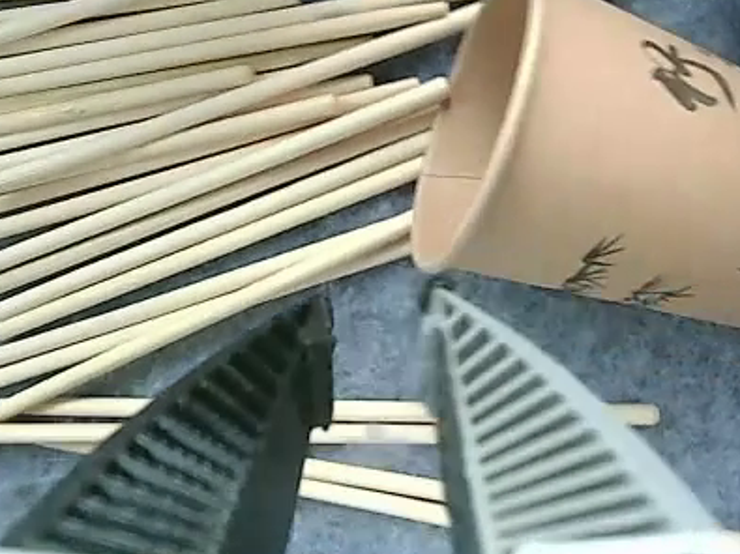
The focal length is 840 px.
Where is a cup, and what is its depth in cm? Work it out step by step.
Pixel: (660, 173)
Edges: (594, 296), (721, 58)
Size in pixels = √((721 - 594)² + (296 - 58)²) = 270 px
Real size ≈ 5.8 cm
Depth = focal length × real size / size in pixels = 840 × 5.8 / 270 = 18.0 cm
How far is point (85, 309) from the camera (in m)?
0.25
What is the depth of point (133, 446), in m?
0.10
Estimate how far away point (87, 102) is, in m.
0.24
